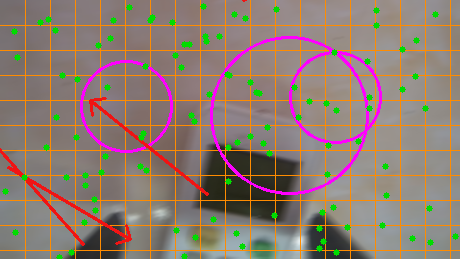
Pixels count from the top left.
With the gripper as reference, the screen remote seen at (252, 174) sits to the right.
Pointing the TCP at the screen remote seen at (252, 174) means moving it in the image up.
